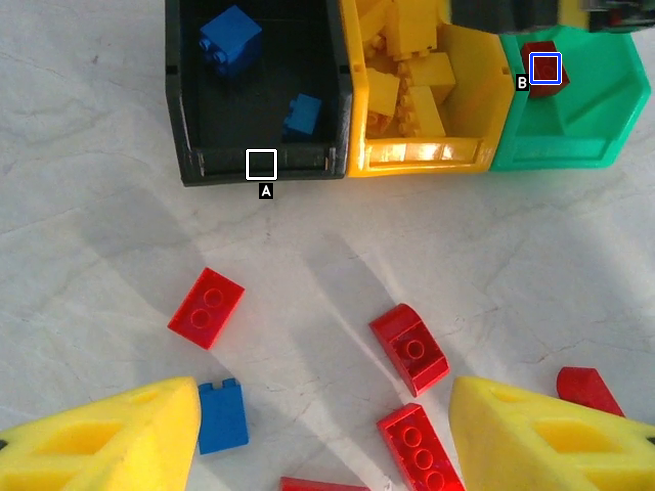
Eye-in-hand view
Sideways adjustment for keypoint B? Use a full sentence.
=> The left/right displacement of keypoint B relative to the tool tip is 21.1 cm right.
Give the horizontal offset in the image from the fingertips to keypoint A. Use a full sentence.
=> With respect to the gripper tips, the lateral displacement of keypoint A is 4.4 cm left.
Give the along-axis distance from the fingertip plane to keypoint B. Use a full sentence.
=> Depth-wise, along the approach, keypoint B lies in front of the fingers by 34.4 cm.
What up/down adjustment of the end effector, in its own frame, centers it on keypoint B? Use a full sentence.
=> In the wrist view, the vertical jog that puts the tool tip in line with keypoint B is 5.9 cm up.
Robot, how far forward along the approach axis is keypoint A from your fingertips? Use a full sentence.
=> Along where the gripper points, the separation between its tips and keypoint A is 22.0 cm.
